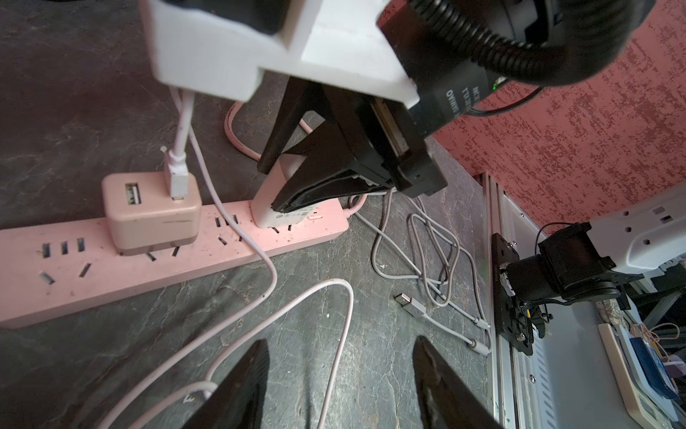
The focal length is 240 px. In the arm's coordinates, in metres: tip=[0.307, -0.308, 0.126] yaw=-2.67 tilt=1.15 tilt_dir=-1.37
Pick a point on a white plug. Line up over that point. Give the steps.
White plug: at (267, 196)
Going straight down, the gripper lands at: (259, 369)
Error right in the image ≈ -0.030 m (measured in the arm's xy plane; from this camera angle, the point appears right of the landing spot)
Error up in the image ≈ 0.094 m
Image right, in the arm's axes = (cos(yaw), sin(yaw)) = (cos(-2.67), sin(-2.67)) = (-0.891, -0.454)
Image up, in the arm's axes = (-sin(yaw), cos(yaw)) = (0.454, -0.891)
Move = error right × image right + error up × image up = -0.030 × (-0.891, -0.454) + 0.094 × (0.454, -0.891) = (0.069, -0.070) m
Goal = tip + move = (0.307, -0.308) + (0.069, -0.070) = (0.376, -0.378) m
Distance to move = √(0.069² + (-0.070)²) = 0.098 m
Lined up already (within 0.02 m)? 0.098 ≥ 0.02, so no
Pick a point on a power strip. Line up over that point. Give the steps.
Power strip: at (74, 274)
Going straight down, the gripper lands at: (259, 369)
Error right in the image ≈ -0.114 m
Error up in the image ≈ 0.036 m
Image right, in the arm's axes = (cos(yaw), sin(yaw)) = (cos(-2.67), sin(-2.67)) = (-0.891, -0.454)
Image up, in the arm's axes = (-sin(yaw), cos(yaw)) = (0.454, -0.891)
Move = error right × image right + error up × image up = -0.114 × (-0.891, -0.454) + 0.036 × (0.454, -0.891) = (0.118, 0.020) m
Goal = tip + move = (0.307, -0.308) + (0.118, 0.020) = (0.425, -0.288) m
Distance to move = √(0.118² + 0.020²) = 0.120 m
Lined up already (within 0.02 m)? 0.120 ≥ 0.02, so no
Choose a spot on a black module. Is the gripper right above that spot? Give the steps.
Black module: at (445, 100)
Going straight down, the gripper lands at: (259, 369)
Error right in the image ≈ 0.019 m
Error up in the image ≈ 0.089 m
Image right, in the arm's axes = (cos(yaw), sin(yaw)) = (cos(-2.67), sin(-2.67)) = (-0.891, -0.454)
Image up, in the arm's axes = (-sin(yaw), cos(yaw)) = (0.454, -0.891)
Move = error right × image right + error up × image up = 0.019 × (-0.891, -0.454) + 0.089 × (0.454, -0.891) = (0.023, -0.088) m
Goal = tip + move = (0.307, -0.308) + (0.023, -0.088) = (0.330, -0.396) m
Distance to move = √(0.023² + (-0.088)²) = 0.091 m
Lined up (within 0.02 m)? 0.091 ≥ 0.02, so no
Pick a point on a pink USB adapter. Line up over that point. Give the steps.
Pink USB adapter: at (152, 215)
Going straight down, the gripper lands at: (259, 369)
Error right in the image ≈ -0.084 m
Error up in the image ≈ 0.055 m
Image right, in the arm's axes = (cos(yaw), sin(yaw)) = (cos(-2.67), sin(-2.67)) = (-0.891, -0.454)
Image up, in the arm's axes = (-sin(yaw), cos(yaw)) = (0.454, -0.891)
Move = error right × image right + error up × image up = -0.084 × (-0.891, -0.454) + 0.055 × (0.454, -0.891) = (0.100, -0.011) m
Goal = tip + move = (0.307, -0.308) + (0.100, -0.011) = (0.407, -0.319) m
Distance to move = √(0.100² + (-0.011)²) = 0.101 m
Lined up already (within 0.02 m)? 0.101 ≥ 0.02, so no
